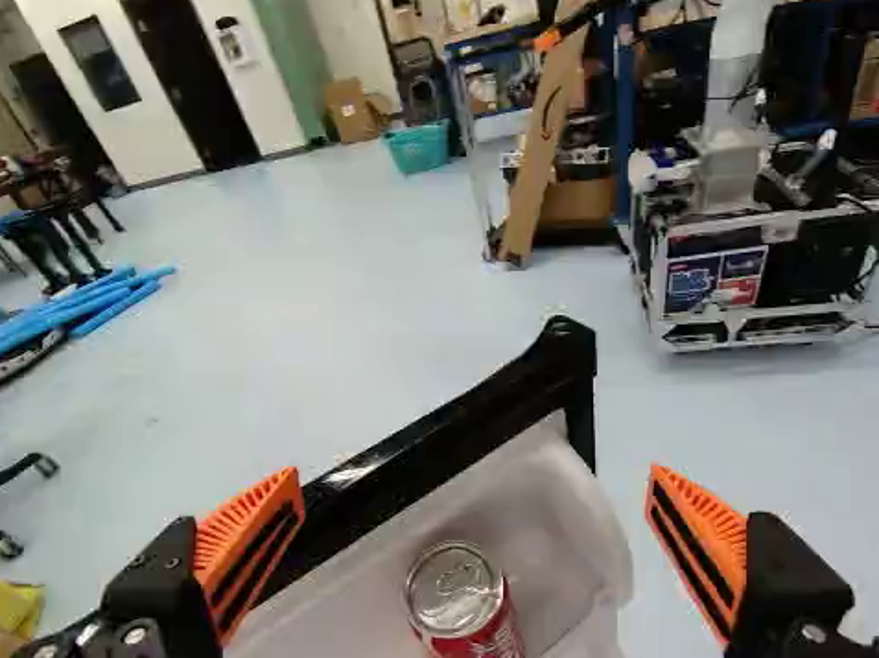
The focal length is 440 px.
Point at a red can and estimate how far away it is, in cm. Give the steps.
Position in the image: (461, 612)
Opposite edges: (426, 645), (507, 591)
Size in the image = sqrt((507 - 426)^2 + (645 - 591)^2) = 97 px
Actual size: about 5.1 cm
Distance from the camera = focal length * actual size / size in the image = 440 * 5.1 / 97 = 23.1 cm
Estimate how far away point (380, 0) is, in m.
4.95
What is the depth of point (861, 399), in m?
1.15
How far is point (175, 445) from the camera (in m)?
1.56
